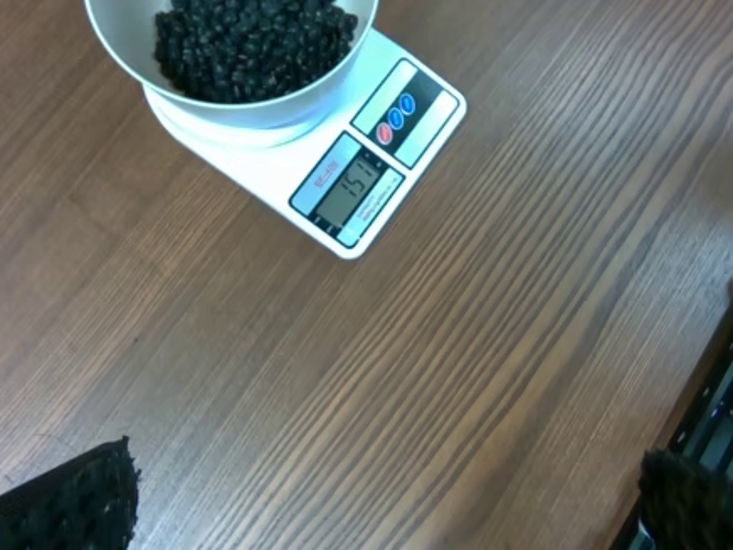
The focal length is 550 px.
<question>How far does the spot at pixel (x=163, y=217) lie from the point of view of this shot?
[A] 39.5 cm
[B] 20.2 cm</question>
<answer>[A] 39.5 cm</answer>
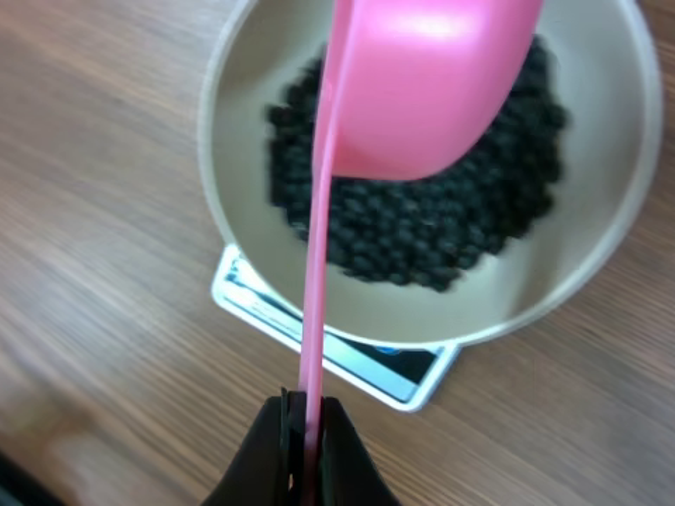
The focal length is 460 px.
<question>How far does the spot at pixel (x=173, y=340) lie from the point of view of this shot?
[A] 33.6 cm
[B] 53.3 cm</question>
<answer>[A] 33.6 cm</answer>
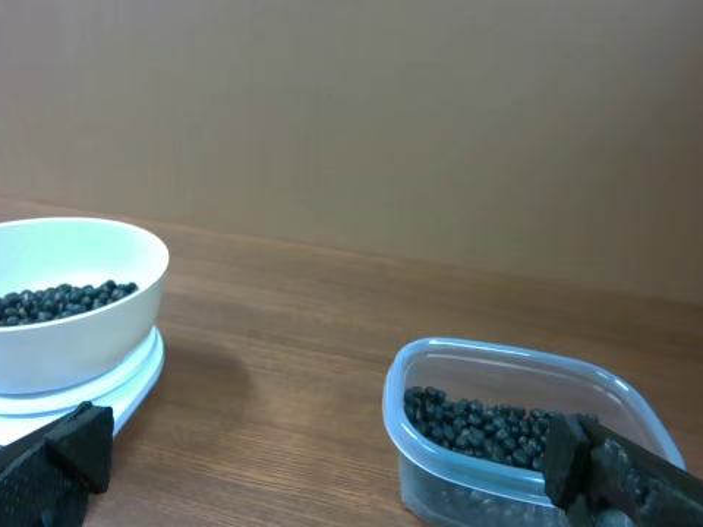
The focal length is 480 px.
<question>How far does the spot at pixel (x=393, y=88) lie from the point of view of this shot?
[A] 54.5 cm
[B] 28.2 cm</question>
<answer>[A] 54.5 cm</answer>
